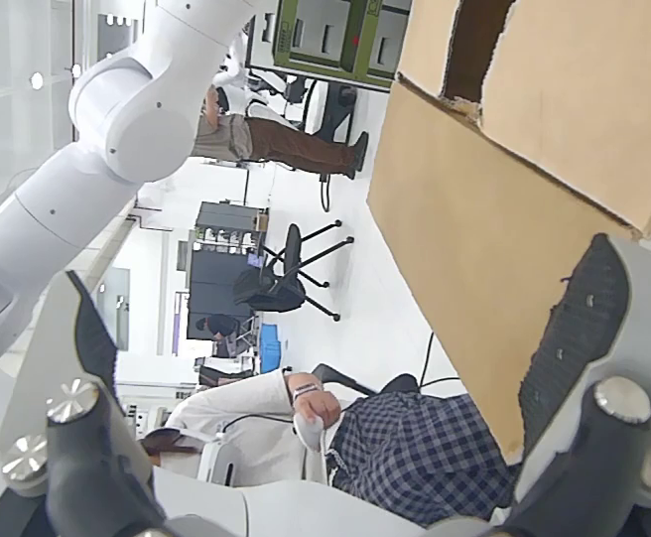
Say the depth of the spot at (621, 131).
1: 4.6 cm 2: 16.0 cm 3: 8.6 cm 4: 2.5 cm
2
The spot at (470, 262) nearer to the lens than the spot at (527, 299)?
1: No 2: Yes
1
Range to the spot at (400, 311)?
1: 60.9 cm 2: 122.3 cm 3: 245.5 cm
3
Tell me the distance from the viewpoint to the spot at (87, 525).
1: 6.7 cm 2: 11.5 cm 3: 19.5 cm 4: 4.0 cm
1
Which one is more in the foreground, the spot at (164, 287) or the spot at (299, 526)?
1: the spot at (299, 526) 2: the spot at (164, 287)
1
